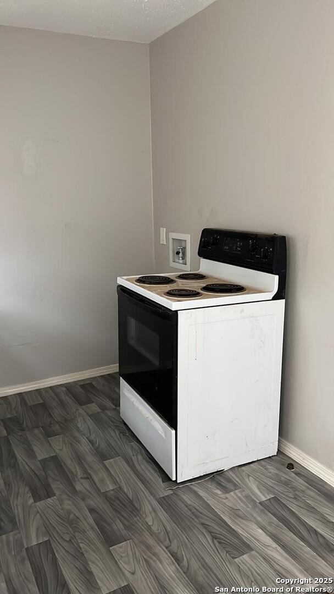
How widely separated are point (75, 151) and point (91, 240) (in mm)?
592

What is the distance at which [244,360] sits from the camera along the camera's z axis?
7.30ft

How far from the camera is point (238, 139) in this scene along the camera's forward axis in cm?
252

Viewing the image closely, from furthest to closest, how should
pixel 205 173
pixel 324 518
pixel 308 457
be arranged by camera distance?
pixel 205 173
pixel 308 457
pixel 324 518

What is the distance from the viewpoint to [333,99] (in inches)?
76.4

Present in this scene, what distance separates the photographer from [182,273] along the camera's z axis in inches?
110

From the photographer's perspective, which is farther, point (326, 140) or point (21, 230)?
point (21, 230)

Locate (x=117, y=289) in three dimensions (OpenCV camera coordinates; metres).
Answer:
(-0.27, -0.04, 2.67)

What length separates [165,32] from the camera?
10.1 ft

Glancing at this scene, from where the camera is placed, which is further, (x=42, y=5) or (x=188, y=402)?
(x=42, y=5)

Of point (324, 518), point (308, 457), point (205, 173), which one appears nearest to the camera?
point (324, 518)

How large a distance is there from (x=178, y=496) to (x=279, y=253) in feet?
3.84

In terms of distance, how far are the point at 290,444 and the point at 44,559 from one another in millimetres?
1260

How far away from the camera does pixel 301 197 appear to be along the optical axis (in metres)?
2.15

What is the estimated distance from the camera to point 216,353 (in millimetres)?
2154

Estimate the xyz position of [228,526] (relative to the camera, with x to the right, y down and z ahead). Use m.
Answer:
(0.25, 0.91, 1.92)

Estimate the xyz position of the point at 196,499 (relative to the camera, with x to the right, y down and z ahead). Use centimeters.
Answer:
(13, 88, 210)

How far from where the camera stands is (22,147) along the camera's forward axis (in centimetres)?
304

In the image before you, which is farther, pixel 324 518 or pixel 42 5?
pixel 42 5

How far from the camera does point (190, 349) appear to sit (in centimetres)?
210

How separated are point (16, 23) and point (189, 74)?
1.07 m

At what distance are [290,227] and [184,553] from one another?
1.44 meters

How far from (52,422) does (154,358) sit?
927 mm
